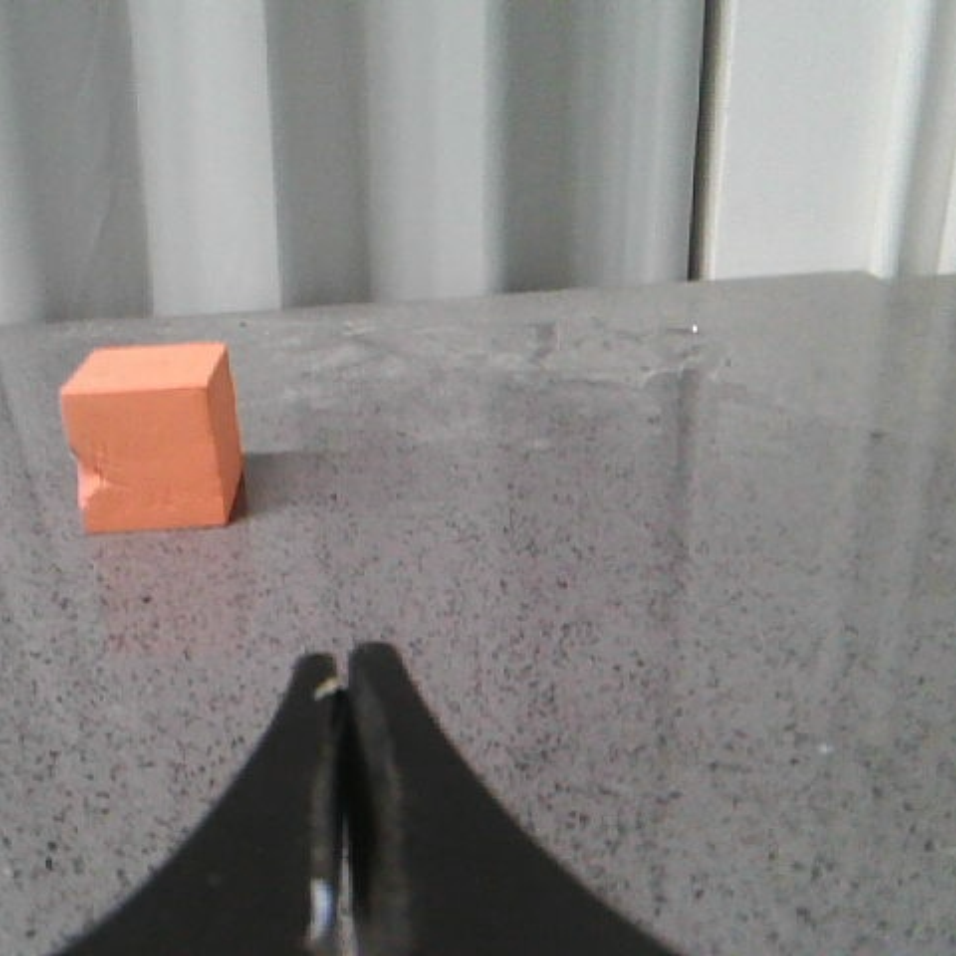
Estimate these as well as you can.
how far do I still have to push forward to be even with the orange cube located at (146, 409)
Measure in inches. about 10.6 inches
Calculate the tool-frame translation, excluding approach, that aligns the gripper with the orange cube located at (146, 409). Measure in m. left: 0.082 meters, down: 0.047 meters
